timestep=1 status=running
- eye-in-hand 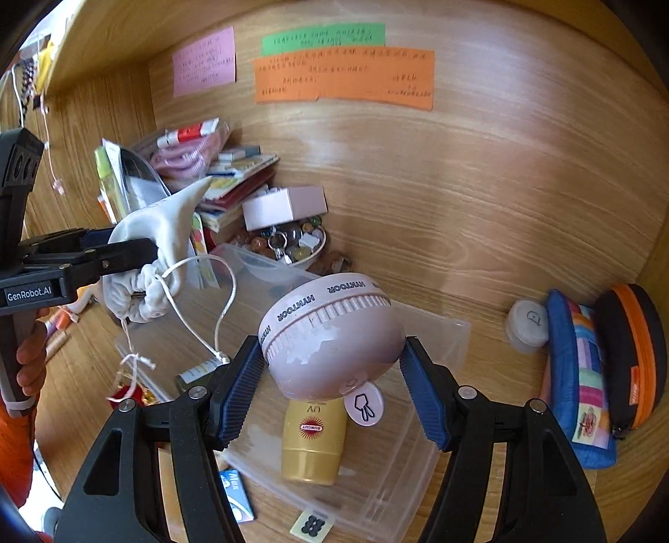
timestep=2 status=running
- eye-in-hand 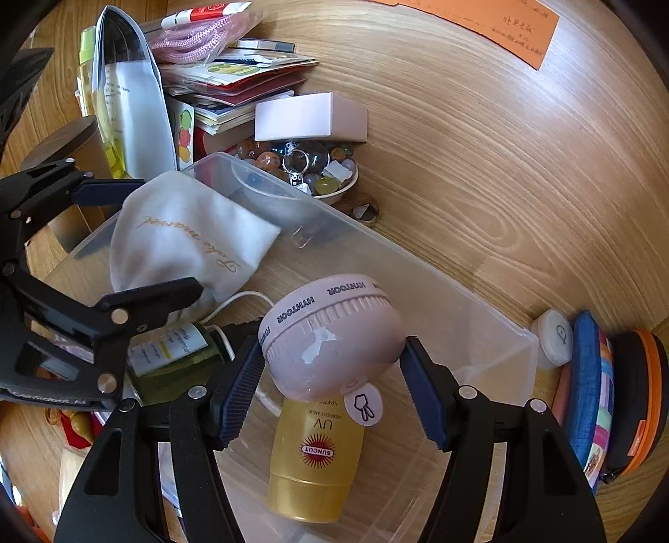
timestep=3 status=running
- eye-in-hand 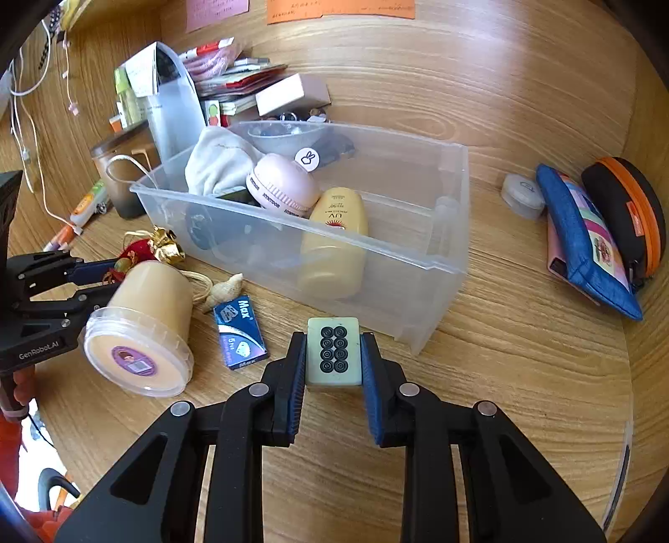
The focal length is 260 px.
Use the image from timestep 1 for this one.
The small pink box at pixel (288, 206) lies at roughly 25cm from the camera.
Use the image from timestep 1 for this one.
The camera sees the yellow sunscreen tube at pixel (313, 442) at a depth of 16cm.
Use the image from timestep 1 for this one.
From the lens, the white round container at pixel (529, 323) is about 23cm away.
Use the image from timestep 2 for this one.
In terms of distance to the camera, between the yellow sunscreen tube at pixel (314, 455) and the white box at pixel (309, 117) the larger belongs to the white box.
